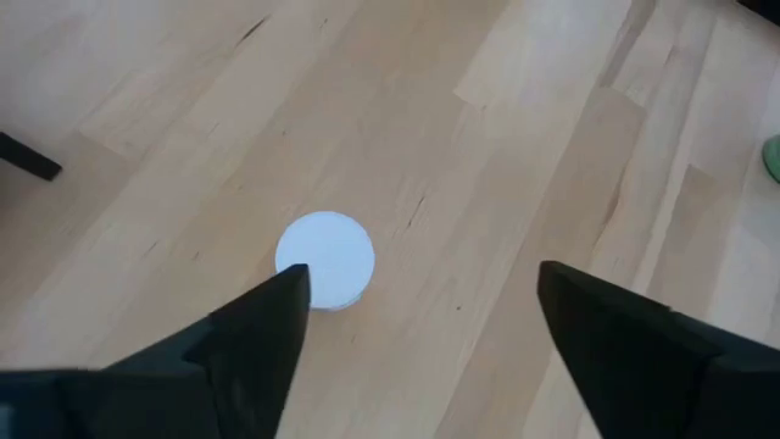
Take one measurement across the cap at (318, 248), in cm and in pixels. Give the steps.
Real size ≈ 4.5 cm
Endpoints: (293, 222), (362, 293)
Size in pixels = √((362 − 293)² + (293 − 222)²) = 99 px
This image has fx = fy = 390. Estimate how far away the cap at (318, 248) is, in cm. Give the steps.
Depth = focal length × real size ÷ size in pixels = 390 × 4.5 ÷ 99 = 17.7 cm
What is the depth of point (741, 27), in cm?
36.0
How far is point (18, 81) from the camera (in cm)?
24.3
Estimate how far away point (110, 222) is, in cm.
23.0
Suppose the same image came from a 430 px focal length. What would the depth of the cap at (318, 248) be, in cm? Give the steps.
Depth = focal length × real size ÷ size in pixels = 430 × 4.5 ÷ 99 = 19.5 cm
